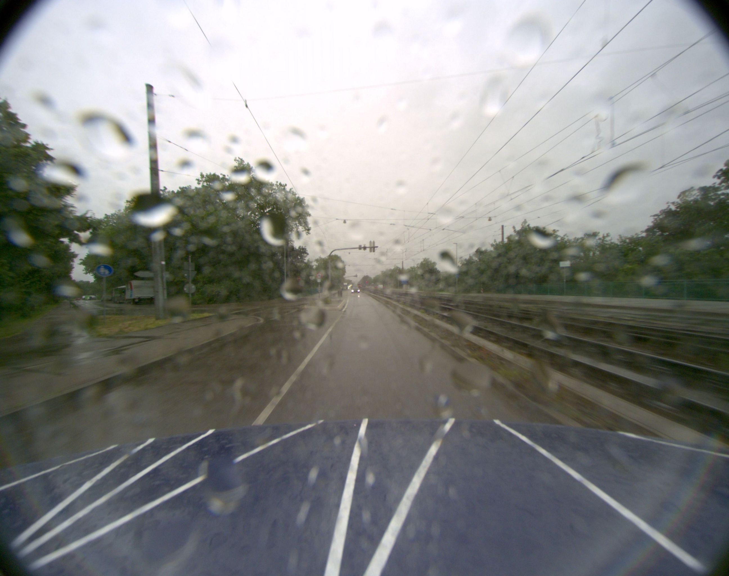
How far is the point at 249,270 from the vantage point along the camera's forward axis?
31.7 meters

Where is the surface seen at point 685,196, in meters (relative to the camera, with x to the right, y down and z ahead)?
(34.35, -10.09, 27.50)

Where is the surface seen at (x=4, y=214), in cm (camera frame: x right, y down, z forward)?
(-1630, -344, 1156)

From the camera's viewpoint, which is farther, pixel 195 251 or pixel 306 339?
pixel 195 251

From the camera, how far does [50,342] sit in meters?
8.98

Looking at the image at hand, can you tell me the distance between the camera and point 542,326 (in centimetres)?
925

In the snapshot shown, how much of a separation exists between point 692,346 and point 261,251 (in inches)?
1431

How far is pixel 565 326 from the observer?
8470mm

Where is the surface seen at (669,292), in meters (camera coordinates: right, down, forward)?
(28.63, 0.16, 24.16)

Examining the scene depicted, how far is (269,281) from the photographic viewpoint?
1320 inches

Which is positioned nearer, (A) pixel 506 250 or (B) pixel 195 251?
(B) pixel 195 251

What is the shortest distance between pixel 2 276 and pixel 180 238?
25.8 m

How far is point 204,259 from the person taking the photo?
110 feet

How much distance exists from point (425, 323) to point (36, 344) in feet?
43.3

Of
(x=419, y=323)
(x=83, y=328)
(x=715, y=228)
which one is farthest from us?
(x=715, y=228)

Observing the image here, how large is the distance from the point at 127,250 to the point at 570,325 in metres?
53.8

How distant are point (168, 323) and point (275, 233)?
22563mm

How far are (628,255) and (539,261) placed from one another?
30.9 feet

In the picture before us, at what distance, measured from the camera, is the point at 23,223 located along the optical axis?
14273 millimetres

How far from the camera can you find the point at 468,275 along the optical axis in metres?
51.9

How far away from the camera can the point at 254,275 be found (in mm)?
32517

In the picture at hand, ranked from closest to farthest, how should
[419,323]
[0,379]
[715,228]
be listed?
[0,379]
[419,323]
[715,228]

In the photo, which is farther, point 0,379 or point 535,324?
point 535,324
